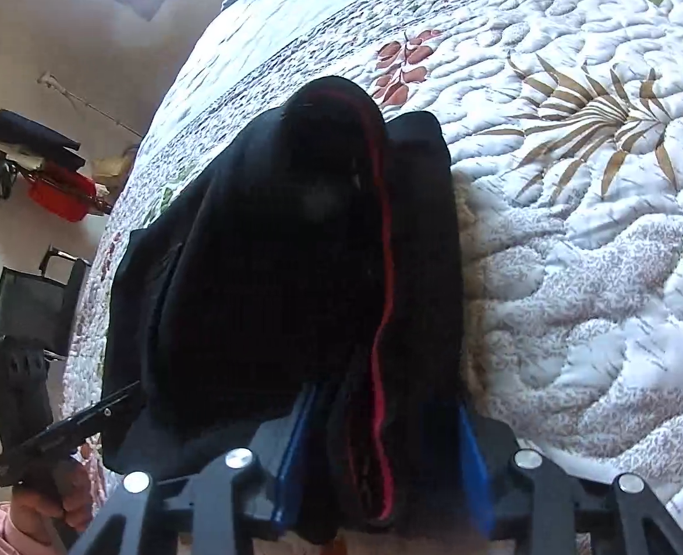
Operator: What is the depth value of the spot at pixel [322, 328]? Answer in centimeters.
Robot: 12.5
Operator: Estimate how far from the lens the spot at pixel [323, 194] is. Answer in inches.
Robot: 4.9
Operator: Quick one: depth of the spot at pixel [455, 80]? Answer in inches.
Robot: 6.3
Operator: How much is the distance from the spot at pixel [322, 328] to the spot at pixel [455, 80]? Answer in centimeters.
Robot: 14.1
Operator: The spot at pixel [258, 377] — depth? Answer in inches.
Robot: 5.2
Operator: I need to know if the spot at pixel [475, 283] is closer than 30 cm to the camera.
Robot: yes
